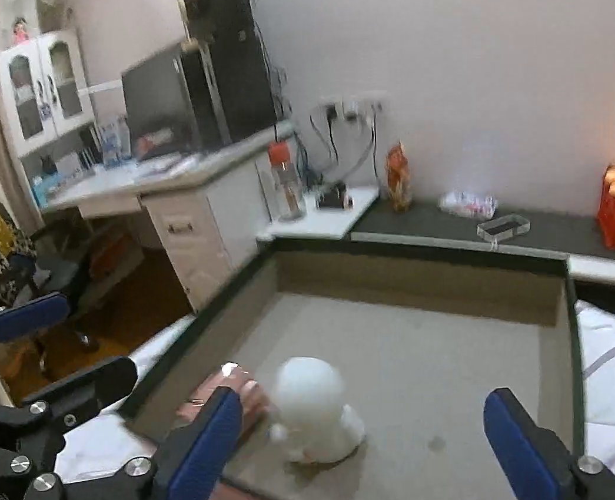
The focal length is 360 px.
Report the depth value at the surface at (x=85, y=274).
approximately 1668 mm
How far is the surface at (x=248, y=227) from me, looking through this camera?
approximately 1170 mm
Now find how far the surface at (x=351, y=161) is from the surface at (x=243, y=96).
approximately 460 mm
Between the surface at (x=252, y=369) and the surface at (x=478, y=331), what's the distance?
approximately 193 mm
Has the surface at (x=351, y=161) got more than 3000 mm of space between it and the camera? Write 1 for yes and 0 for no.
0
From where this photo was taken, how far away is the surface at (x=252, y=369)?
approximately 294 mm
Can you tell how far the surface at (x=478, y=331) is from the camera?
approximately 269 mm
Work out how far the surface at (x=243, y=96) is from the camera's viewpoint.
approximately 1143 mm
